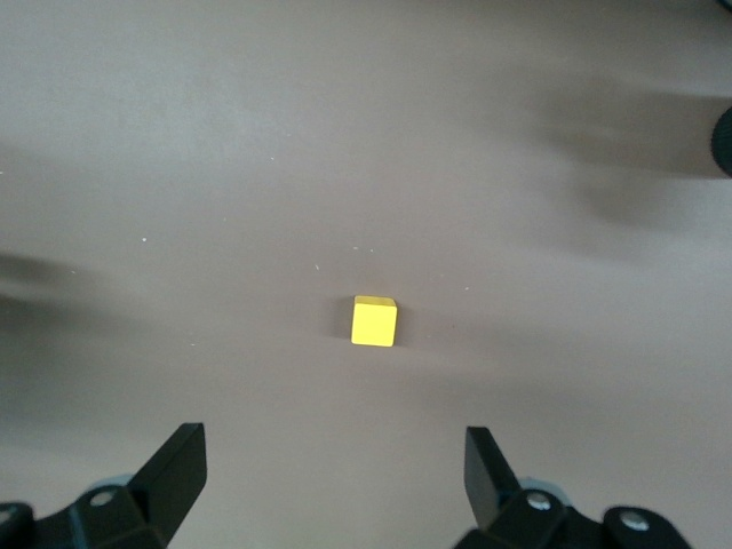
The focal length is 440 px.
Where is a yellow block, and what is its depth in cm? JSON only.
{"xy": [374, 313], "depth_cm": 52.2}
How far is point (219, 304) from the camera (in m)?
0.570
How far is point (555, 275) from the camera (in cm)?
56.5
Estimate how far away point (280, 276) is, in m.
0.564
